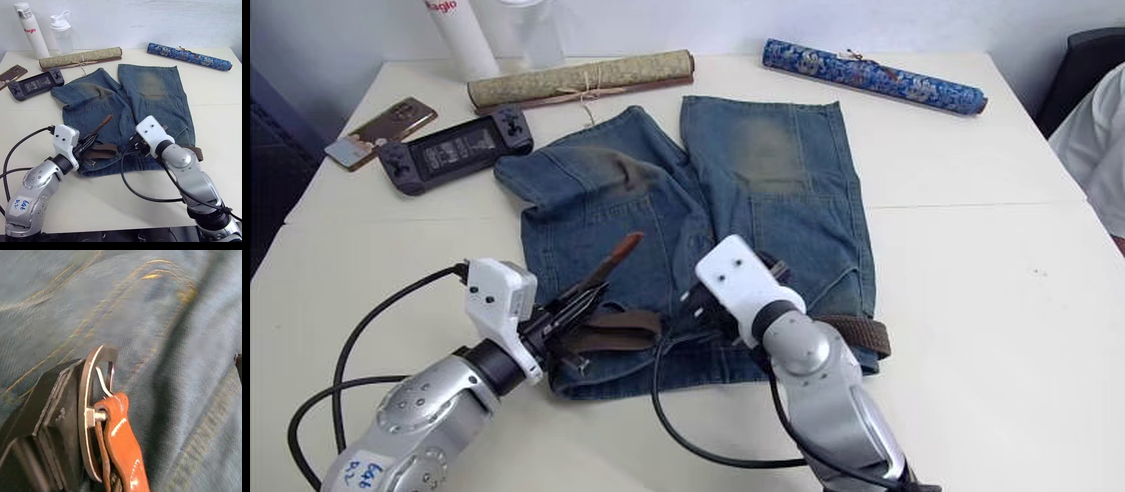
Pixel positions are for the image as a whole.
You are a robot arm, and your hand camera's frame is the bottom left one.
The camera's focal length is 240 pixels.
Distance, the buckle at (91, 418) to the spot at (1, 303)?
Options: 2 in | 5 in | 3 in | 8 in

3 in

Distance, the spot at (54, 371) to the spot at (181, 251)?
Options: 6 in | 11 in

6 in

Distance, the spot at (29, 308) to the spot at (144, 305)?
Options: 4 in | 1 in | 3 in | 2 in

3 in

